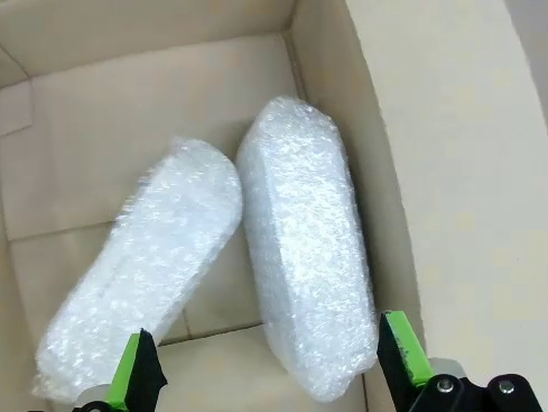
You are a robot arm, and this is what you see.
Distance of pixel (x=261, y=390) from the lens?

It's about 11.1 in away.

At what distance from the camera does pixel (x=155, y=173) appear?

It's roughly 8.2 in from the lens.

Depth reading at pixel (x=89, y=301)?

About 7.7 in.

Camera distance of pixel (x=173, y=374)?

Looks like 10.7 in.

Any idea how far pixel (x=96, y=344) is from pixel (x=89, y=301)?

Best guess: 0.9 in.

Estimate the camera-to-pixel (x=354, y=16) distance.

Roughly 8.0 in from the viewpoint.

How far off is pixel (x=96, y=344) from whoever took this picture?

Somewhere near 7.7 in.

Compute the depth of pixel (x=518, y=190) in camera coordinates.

It's 8.3 in away.

